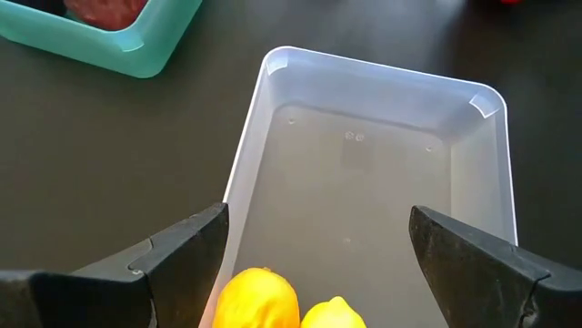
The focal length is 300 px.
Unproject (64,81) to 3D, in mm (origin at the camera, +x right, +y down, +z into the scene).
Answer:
(-219, -81, 277)

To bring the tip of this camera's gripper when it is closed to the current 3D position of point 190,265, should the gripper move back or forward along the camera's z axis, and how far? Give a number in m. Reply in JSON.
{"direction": "back", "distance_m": 0.034}

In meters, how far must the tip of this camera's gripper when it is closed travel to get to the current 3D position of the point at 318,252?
0.133

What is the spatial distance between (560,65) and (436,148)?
0.191m

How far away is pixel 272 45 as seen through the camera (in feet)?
1.007

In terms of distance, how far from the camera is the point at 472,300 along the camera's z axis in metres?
0.074

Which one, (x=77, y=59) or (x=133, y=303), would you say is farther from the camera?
(x=77, y=59)

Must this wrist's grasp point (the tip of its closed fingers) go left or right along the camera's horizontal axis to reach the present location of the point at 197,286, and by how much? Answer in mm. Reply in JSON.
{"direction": "left", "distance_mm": 37}

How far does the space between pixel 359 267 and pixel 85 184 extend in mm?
234

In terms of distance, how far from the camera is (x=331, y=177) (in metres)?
0.256

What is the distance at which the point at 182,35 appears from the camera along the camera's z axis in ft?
0.999

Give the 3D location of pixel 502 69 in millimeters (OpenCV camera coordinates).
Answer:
(224, -104, 312)

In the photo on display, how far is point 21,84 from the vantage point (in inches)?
10.77

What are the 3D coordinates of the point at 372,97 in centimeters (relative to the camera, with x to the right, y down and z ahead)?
(6.8, -6.0, 25.5)

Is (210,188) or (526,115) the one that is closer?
(210,188)

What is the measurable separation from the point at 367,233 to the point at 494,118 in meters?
0.131

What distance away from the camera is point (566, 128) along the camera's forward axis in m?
0.289

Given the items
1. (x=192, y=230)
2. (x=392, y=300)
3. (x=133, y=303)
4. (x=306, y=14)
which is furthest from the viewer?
(x=306, y=14)

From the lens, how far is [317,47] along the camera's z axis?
0.309m

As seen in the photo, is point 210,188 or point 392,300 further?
point 210,188

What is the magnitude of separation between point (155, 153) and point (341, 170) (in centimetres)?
16.4

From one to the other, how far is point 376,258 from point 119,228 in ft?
0.671

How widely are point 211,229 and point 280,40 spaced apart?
0.882 feet

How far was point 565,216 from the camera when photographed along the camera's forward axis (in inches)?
10.04

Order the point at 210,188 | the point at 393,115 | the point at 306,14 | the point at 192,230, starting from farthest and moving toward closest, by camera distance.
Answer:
the point at 306,14
the point at 393,115
the point at 210,188
the point at 192,230

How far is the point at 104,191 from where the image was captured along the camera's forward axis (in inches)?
9.49

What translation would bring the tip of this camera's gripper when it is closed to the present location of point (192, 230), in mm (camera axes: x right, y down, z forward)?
(-38, -2, -29)
